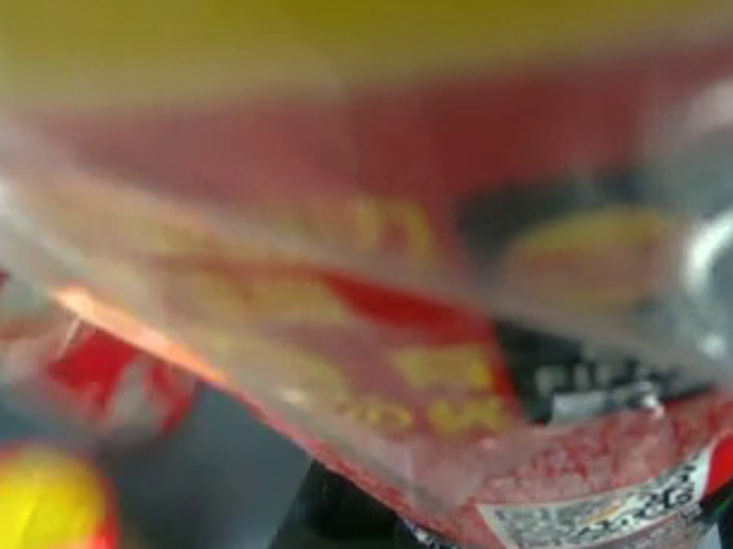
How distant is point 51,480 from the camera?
30.0 centimetres

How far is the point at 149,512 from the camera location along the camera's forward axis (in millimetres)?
412

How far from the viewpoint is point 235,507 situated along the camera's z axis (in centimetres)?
40.2

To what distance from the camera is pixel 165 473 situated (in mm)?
425

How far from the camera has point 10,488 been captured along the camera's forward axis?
0.305m

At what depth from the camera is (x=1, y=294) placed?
376 millimetres
